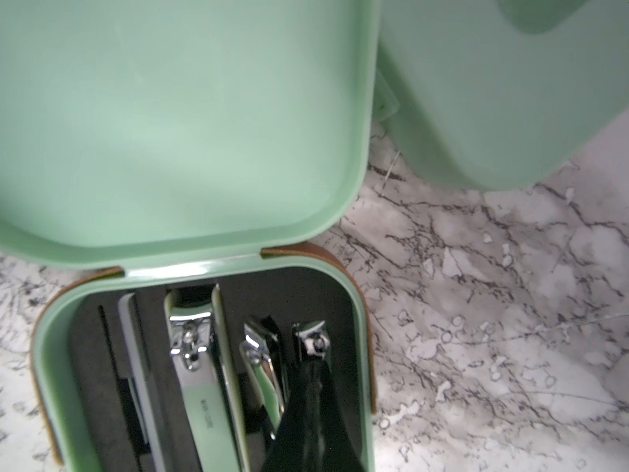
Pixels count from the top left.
From the camera, how far is the large clipper near [199, 376]? I need it in cm. Round it.
9
From the camera, how far is the open case near [42, 368]? I need it in cm. Round it.
8
From the camera, how far is the small clipper near [308, 336]? I need it in cm. Round it.
10
From the camera, how far is the point at [256, 185]? I need it in cm. Round it.
7
From the camera, how far is the point at [73, 56]? I need it in cm. Round it.
5
From the camera, how far is the point at [586, 451]? I need it in cm. Round it.
14
Which has the lower depth value, the point at [385, 372] or the point at [543, 97]?
point at [543, 97]
The point at [386, 218] — depth? I need it in cm. Round it.
11
